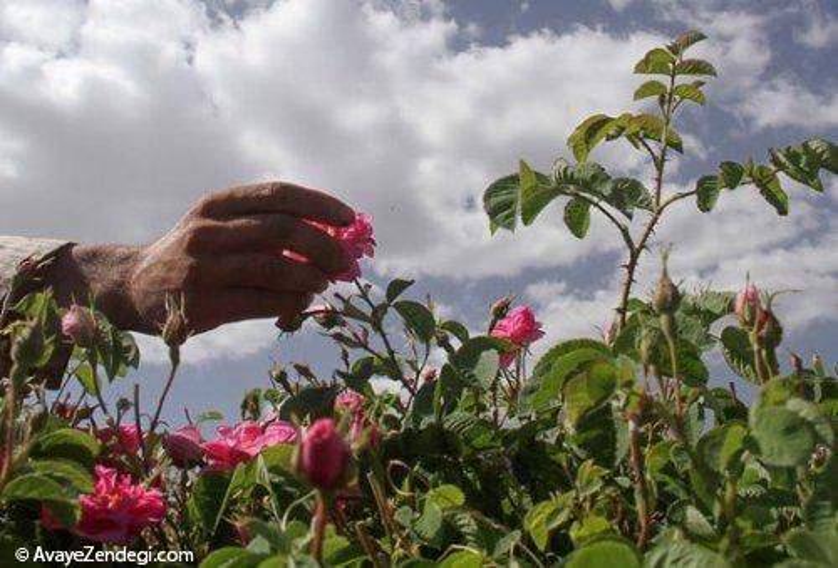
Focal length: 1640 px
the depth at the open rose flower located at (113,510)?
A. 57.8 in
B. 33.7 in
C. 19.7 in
B
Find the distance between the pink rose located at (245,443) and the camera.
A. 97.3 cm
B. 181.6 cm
A
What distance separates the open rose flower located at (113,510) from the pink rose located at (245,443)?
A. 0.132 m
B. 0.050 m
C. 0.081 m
A
